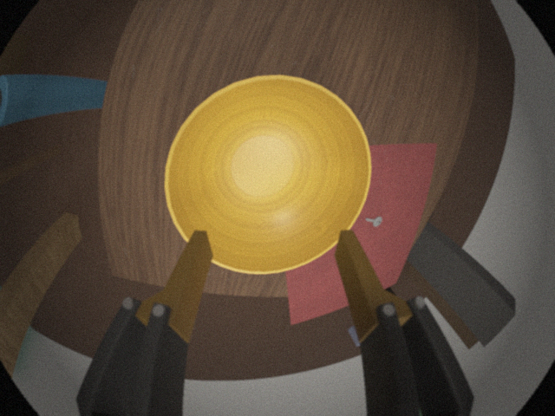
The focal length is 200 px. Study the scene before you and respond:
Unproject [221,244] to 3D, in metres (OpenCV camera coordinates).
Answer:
(-0.060, 0.040, 0.204)

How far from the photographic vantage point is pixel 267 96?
0.161m

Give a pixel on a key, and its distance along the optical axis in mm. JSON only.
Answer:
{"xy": [375, 220], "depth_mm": 327}

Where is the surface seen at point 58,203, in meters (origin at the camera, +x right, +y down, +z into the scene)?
(-1.570, -0.034, 0.771)

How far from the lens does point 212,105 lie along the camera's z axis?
13.4cm

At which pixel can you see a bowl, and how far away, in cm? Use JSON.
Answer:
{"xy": [268, 173], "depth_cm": 23.7}

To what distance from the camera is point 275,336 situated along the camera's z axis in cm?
209.8

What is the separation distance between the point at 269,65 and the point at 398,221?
14.34 inches

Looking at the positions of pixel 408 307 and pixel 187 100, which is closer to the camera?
pixel 408 307

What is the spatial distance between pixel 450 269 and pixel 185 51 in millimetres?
1645

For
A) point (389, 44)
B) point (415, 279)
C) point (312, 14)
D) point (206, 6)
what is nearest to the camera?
point (206, 6)

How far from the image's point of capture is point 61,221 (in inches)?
28.83

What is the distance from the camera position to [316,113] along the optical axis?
17.7cm

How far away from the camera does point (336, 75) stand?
199mm

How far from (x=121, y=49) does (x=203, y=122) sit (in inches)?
6.27

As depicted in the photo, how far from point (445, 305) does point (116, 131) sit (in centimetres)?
287.5

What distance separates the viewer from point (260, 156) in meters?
0.224

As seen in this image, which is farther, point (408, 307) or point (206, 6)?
point (206, 6)

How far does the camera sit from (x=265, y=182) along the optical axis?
0.241 metres
